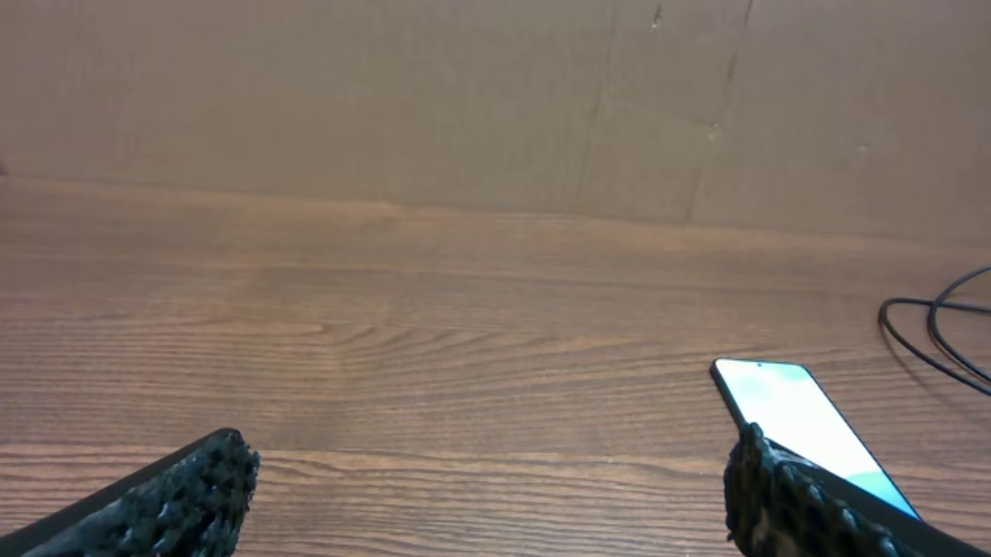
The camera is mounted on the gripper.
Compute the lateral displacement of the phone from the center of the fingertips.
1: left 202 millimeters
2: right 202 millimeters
2

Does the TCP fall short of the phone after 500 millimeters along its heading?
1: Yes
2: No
2

